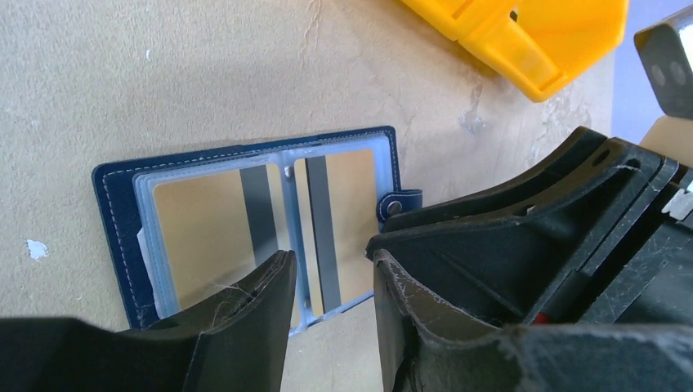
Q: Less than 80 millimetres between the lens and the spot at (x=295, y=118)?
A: no
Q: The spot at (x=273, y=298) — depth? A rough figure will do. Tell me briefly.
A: The scene depth at the spot at (x=273, y=298) is 102 millimetres.
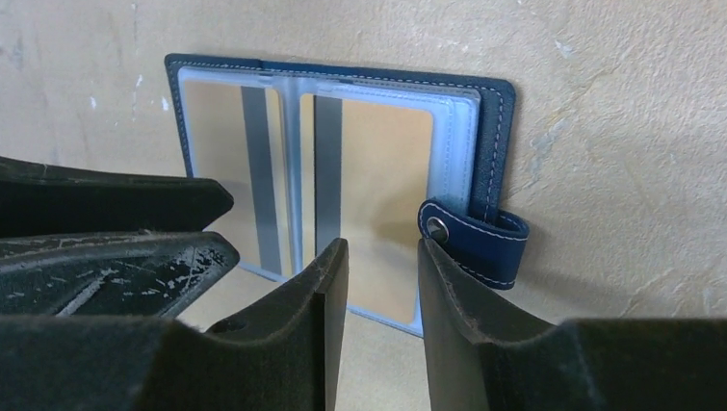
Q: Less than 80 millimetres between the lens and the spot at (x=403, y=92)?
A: no
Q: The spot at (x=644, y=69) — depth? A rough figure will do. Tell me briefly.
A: The scene depth at the spot at (x=644, y=69) is 105 millimetres.
